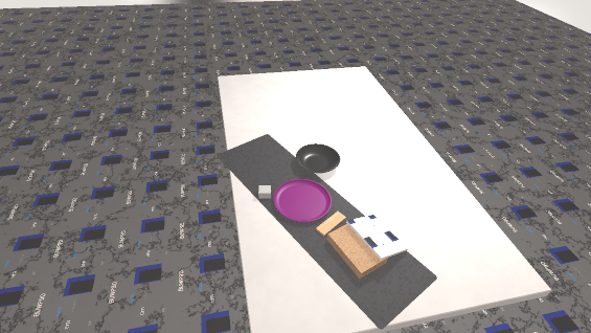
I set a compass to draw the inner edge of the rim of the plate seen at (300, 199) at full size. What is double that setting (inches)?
6 inches
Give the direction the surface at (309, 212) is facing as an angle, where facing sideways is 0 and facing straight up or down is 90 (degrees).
90°
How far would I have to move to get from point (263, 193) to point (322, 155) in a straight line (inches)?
10 inches
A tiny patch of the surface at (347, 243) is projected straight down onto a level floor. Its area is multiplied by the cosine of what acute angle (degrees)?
0°
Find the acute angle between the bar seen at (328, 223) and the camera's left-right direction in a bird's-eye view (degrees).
44°
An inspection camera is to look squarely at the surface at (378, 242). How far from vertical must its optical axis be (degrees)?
19°
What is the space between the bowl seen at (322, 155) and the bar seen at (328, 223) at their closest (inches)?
5 inches
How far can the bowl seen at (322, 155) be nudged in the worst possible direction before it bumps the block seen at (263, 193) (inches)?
5 inches
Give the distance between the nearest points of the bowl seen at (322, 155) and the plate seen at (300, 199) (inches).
1 inch
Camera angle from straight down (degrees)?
49°
